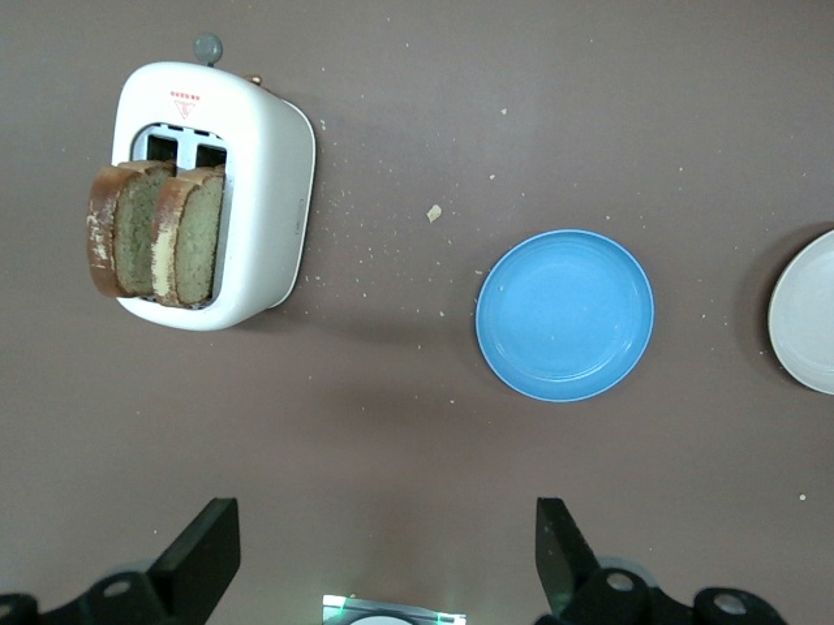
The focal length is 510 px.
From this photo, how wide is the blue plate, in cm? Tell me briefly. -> Best guess: 20.0 centimeters.
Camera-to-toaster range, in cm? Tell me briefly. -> Approximately 43.9 centimeters.
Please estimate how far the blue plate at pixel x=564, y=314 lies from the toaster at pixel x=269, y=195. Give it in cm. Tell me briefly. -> Just about 34.8 centimeters.
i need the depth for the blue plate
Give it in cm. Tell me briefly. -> That's 58.5 centimeters.
